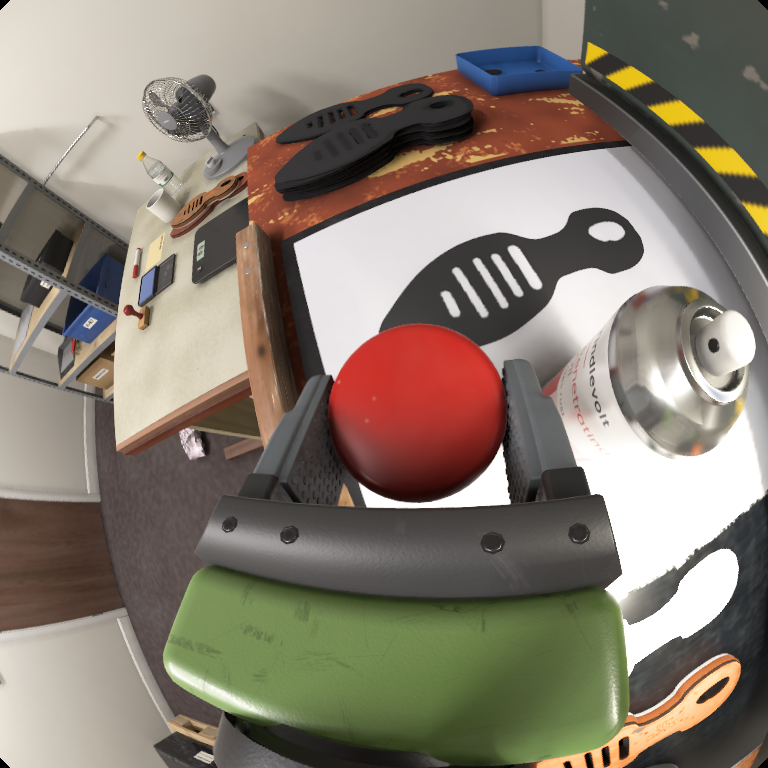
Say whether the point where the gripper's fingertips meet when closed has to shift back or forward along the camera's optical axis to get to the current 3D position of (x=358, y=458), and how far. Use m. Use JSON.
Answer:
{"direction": "back", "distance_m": 0.023}

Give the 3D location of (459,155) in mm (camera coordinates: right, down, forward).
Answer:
(90, -273, 312)

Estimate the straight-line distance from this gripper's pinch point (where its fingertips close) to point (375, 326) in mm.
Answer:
135

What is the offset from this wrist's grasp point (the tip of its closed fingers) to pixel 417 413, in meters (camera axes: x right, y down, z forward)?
(-0.004, 0.002, -0.024)

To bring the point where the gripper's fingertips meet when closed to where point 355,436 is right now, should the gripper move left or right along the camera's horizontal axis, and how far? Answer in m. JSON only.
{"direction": "left", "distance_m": 0.025}

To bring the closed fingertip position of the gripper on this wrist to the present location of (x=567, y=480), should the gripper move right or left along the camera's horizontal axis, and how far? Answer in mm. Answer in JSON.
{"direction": "right", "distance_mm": 28}

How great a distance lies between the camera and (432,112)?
296 millimetres

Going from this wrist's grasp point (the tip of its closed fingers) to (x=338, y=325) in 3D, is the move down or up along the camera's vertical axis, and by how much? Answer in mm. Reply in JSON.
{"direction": "up", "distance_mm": 56}

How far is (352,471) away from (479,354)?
5.9 cm

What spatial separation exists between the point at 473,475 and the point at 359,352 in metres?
0.058

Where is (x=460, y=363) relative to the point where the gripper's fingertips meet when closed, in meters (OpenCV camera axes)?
(0.011, -0.015, -0.024)

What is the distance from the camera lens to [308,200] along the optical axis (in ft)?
1.144

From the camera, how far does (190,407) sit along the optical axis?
574 millimetres

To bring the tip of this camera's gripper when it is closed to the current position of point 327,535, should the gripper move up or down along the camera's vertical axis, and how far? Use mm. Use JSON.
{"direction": "down", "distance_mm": 24}

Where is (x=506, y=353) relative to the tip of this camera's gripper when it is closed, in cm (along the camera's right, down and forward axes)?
(7.4, -3.0, 9.2)

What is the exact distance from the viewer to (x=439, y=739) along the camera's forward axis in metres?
0.027

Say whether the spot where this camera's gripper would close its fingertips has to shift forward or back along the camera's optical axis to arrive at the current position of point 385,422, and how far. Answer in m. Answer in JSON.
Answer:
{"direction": "back", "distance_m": 0.022}

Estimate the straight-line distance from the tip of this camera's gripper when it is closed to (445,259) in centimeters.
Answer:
16.6

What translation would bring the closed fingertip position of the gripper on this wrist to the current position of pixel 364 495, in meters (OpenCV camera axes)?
(-0.029, 0.073, 0.094)

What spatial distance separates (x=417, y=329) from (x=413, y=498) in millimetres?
58
